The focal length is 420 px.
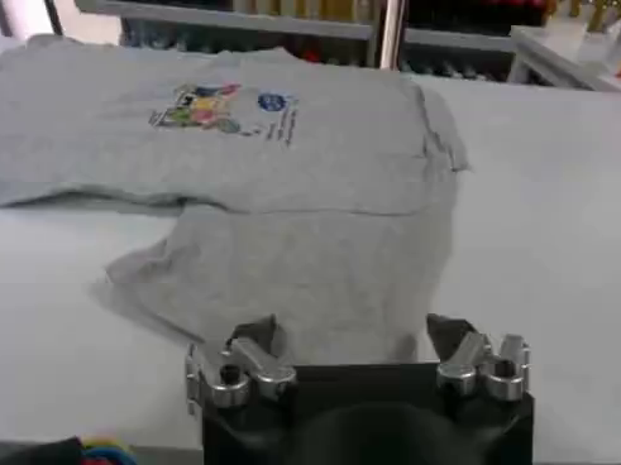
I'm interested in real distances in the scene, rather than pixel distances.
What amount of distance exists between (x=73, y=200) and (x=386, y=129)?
0.300 metres

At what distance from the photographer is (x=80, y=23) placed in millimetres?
1930

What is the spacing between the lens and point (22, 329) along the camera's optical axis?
0.223 m

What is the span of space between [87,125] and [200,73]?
19.9 centimetres

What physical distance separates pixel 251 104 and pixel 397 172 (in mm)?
215

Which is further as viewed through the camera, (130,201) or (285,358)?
(130,201)

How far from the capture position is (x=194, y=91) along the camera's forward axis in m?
0.519

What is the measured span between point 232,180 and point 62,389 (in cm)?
19.6

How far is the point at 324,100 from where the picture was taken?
51.5cm

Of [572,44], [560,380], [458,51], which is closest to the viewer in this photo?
[560,380]

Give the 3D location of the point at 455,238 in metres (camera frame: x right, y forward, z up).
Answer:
(0.107, 0.301, -0.004)

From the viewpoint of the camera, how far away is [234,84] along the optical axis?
1.804 feet

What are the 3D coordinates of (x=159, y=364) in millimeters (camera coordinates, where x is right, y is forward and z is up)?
(-73, 209, -64)

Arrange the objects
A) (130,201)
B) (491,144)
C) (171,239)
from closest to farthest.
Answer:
(171,239) → (130,201) → (491,144)

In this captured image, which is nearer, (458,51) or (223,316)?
(223,316)

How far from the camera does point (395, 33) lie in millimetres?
1196

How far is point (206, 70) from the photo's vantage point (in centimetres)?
58.7

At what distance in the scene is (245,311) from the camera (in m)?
0.233

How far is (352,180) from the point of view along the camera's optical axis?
35.5cm

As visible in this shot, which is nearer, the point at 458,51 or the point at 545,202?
the point at 545,202

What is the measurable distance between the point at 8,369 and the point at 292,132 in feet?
1.024

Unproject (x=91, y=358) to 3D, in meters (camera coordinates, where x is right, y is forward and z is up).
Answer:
(-0.106, 0.211, -0.061)
